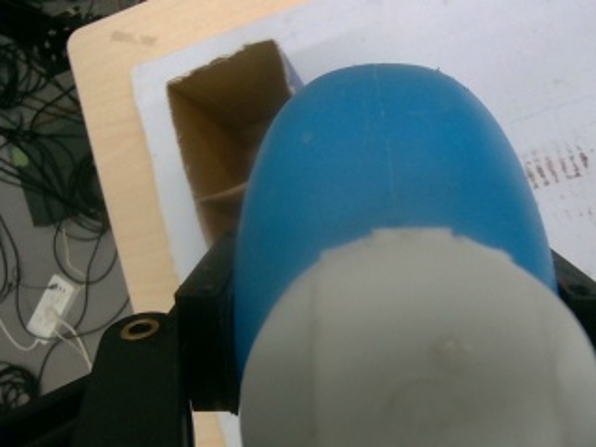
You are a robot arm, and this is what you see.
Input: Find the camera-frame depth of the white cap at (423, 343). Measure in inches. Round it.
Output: 2 in
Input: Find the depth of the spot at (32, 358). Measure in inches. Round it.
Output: 55 in
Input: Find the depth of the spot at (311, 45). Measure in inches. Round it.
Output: 19 in
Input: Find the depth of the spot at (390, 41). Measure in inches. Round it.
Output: 18 in
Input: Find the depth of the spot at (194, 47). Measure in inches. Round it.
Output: 20 in
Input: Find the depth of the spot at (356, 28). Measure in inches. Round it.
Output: 18 in
